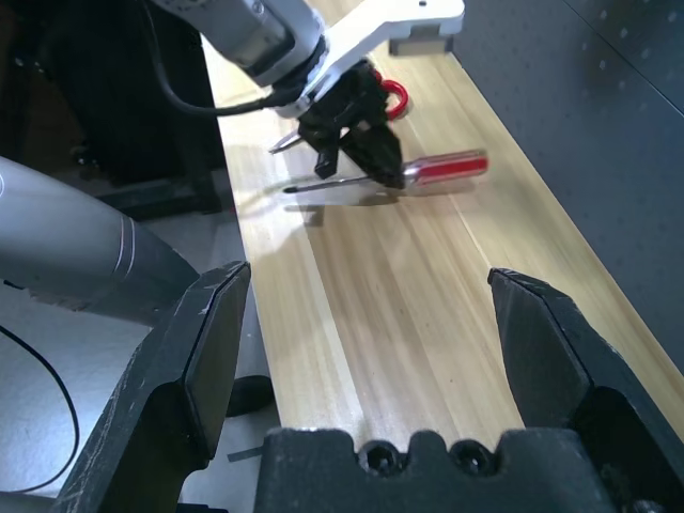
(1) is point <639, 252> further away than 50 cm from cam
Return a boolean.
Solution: false
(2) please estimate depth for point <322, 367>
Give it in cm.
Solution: 30.1 cm or so.
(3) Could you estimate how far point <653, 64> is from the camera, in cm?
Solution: It's about 28.0 cm away.
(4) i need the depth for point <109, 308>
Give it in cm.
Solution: 41.3 cm or so.
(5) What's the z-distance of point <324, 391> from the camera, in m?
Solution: Looks like 0.292 m.
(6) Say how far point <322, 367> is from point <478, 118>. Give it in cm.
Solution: I'd say 31.8 cm.
